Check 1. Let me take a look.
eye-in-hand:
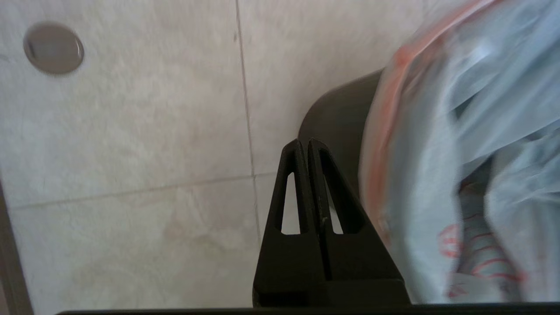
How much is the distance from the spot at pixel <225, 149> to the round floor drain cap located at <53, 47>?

Estimated: 239 mm.

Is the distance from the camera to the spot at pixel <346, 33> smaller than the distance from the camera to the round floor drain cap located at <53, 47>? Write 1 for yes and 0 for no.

0

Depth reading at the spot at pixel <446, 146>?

153 mm, roughly.

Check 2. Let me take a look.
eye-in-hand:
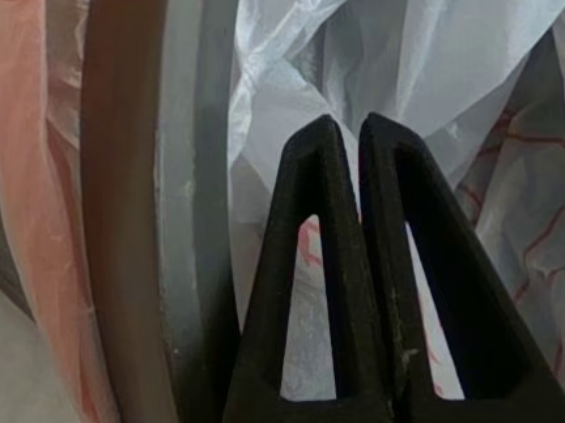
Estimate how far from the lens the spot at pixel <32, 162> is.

That's 96 mm.

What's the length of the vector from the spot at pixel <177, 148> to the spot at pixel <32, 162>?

About 19 mm.

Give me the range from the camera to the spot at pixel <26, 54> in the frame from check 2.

Its depth is about 94 mm.

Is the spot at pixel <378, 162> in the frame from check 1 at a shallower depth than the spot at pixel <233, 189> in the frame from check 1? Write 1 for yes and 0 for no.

1

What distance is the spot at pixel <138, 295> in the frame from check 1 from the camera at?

Maybe 402 mm.

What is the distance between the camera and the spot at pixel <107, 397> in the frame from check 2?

104 mm from the camera.

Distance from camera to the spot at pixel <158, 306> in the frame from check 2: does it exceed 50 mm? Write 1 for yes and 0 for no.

1

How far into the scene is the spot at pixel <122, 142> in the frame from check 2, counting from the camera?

I'd say 90 mm.

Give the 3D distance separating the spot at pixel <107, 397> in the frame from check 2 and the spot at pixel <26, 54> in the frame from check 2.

Straight line: 42 mm.

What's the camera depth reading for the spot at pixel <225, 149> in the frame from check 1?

It's 409 mm away.

